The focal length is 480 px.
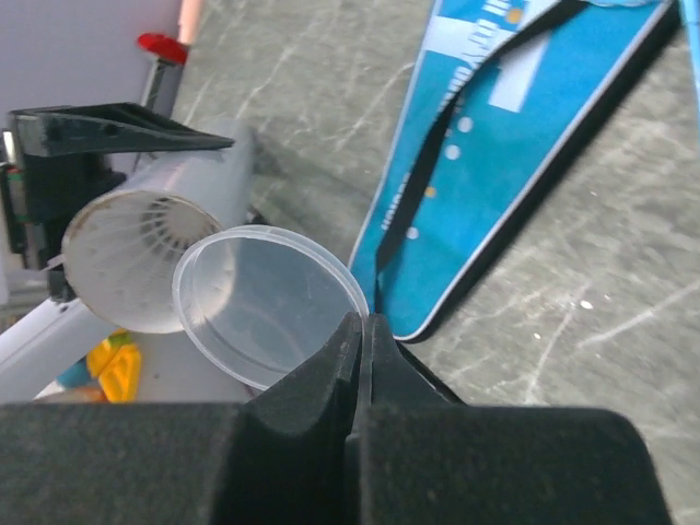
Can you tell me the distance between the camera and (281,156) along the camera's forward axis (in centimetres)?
54.3

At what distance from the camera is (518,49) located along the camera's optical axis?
13.71 inches

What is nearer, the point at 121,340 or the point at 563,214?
the point at 563,214

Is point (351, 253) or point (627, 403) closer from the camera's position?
point (627, 403)

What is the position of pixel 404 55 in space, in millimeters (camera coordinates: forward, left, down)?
(428, -50, -189)

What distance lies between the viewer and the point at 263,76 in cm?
55.5

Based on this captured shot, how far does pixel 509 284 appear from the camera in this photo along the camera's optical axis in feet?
1.239

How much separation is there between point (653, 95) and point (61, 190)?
38.1 cm

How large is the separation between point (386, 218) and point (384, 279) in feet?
0.184

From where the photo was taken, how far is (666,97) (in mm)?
297

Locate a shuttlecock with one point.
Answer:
(137, 257)

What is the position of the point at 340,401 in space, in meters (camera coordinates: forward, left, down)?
(0.081, 0.001, 0.024)

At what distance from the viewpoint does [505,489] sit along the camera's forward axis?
2.9cm

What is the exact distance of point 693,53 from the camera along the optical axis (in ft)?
0.878

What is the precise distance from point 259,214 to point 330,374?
50.0cm

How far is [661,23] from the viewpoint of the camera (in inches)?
11.33

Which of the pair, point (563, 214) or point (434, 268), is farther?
point (434, 268)

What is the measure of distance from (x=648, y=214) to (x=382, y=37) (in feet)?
0.926
